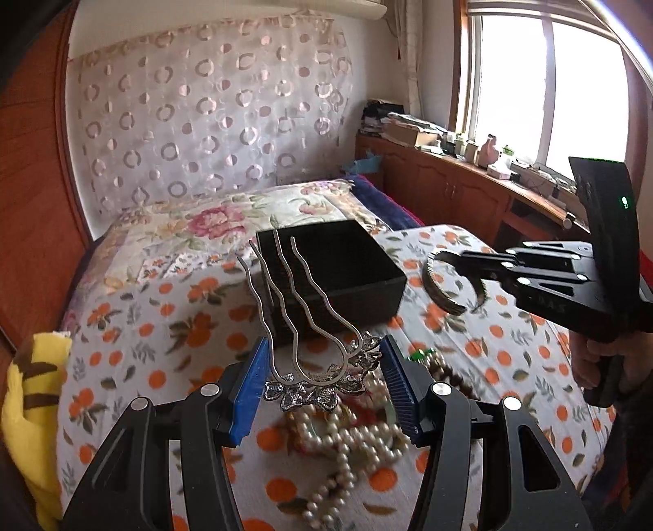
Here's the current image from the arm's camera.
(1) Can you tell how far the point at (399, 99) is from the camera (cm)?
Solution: 178.9
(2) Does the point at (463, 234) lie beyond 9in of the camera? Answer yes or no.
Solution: yes
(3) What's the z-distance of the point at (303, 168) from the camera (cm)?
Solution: 205.7
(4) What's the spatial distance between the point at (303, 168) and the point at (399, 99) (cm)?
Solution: 111.5
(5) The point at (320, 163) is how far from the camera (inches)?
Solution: 81.8
